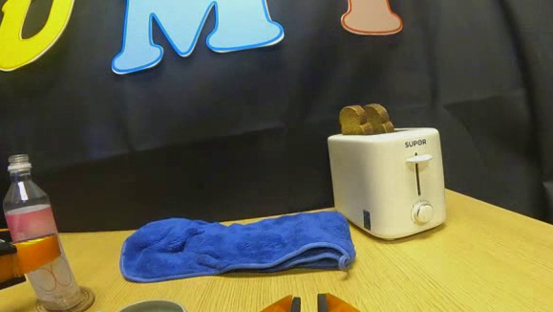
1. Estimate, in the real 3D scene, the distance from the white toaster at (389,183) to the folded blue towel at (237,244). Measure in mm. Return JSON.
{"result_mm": 230}
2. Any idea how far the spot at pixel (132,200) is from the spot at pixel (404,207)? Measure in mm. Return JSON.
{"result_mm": 544}
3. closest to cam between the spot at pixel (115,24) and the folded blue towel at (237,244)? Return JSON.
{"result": "folded blue towel at (237,244)"}
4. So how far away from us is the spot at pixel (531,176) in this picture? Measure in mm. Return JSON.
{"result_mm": 483}
